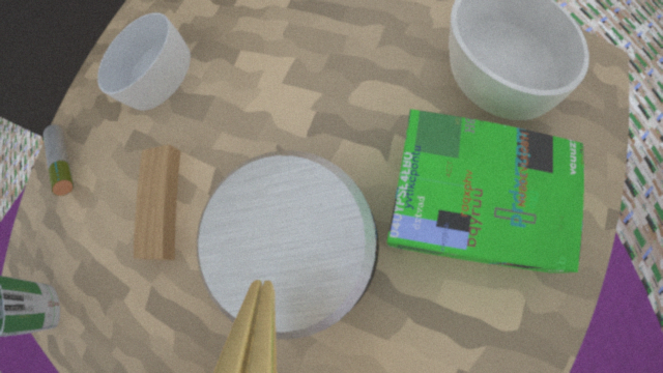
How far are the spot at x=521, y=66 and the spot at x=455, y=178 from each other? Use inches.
3.9
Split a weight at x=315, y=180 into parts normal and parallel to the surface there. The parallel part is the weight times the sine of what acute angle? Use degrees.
0
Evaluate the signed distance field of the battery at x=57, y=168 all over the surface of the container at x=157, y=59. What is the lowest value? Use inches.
3.0
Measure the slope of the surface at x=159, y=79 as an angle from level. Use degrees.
86
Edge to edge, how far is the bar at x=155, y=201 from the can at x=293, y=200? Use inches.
1.5
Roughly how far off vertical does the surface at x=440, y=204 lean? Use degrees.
90
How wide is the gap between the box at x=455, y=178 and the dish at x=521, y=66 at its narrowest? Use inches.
0.7
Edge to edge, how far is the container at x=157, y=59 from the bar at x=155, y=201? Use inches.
1.5
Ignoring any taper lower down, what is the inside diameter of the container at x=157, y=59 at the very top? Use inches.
2.7
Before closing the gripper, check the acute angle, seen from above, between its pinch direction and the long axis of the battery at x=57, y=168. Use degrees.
54
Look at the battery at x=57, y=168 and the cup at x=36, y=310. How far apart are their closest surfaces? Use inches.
3.0
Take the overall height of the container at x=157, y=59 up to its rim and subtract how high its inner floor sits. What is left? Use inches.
1.2
